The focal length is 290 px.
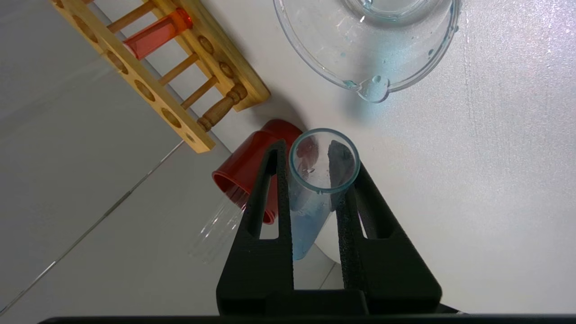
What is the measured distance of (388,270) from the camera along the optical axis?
0.071m

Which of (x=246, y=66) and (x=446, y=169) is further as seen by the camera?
(x=246, y=66)

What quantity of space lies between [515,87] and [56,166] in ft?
1.530

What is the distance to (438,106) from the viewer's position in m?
0.186

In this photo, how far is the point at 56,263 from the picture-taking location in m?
0.367

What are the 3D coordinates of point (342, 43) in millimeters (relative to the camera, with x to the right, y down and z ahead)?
(35, -71, 176)

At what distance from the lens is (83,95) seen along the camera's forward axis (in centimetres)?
38.2

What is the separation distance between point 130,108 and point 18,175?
0.152 metres

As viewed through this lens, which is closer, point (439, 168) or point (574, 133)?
point (574, 133)

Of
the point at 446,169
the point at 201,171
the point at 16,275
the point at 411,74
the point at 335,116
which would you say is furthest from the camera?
the point at 201,171

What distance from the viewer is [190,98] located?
0.946 ft

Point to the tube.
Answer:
[311, 203]

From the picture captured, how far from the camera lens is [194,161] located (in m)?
0.467

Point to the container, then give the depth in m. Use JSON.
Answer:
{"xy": [404, 68], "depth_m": 0.148}

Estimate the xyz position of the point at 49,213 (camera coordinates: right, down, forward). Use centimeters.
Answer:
(-29.7, 6.8, 36.2)

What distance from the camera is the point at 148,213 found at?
42.7 centimetres

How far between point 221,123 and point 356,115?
0.802ft

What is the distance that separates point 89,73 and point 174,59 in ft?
0.403

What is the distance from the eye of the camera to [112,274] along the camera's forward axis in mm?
400
